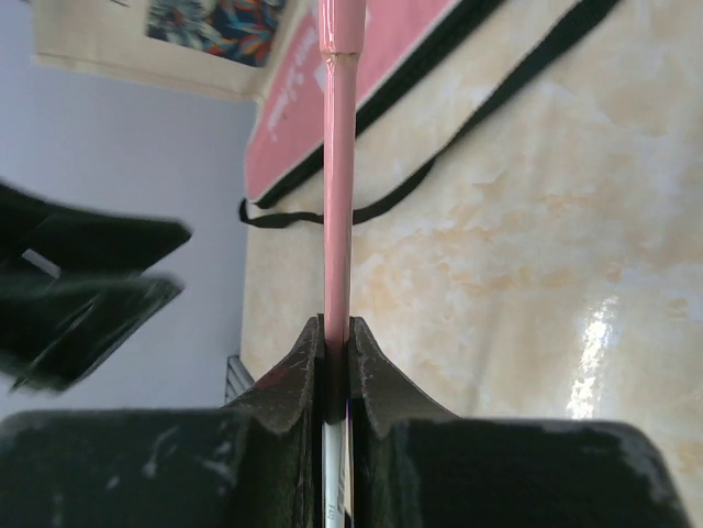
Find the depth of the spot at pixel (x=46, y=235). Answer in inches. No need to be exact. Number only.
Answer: 9
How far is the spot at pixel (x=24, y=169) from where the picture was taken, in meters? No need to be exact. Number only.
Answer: 0.55
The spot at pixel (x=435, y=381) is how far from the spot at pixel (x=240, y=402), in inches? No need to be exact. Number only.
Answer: 9
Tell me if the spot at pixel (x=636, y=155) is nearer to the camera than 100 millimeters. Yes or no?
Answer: no
